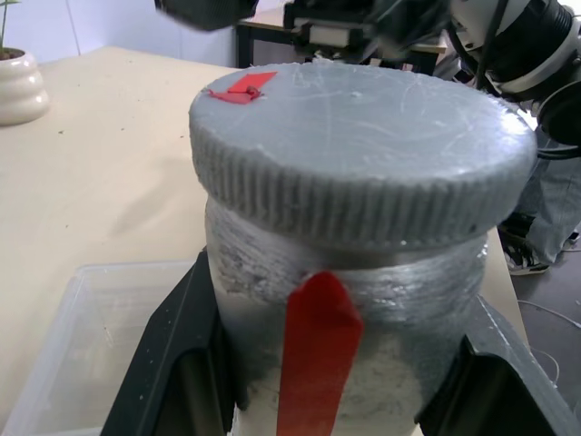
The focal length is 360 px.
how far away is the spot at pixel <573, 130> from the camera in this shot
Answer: Approximately 27.7 centimetres.
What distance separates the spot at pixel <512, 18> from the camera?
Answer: Approximately 23.7 centimetres.
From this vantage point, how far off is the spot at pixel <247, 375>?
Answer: Approximately 6.4 centimetres.
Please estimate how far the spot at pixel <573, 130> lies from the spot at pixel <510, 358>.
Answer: Approximately 30.0 centimetres.
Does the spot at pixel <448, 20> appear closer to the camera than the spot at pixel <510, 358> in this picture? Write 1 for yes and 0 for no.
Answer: 0
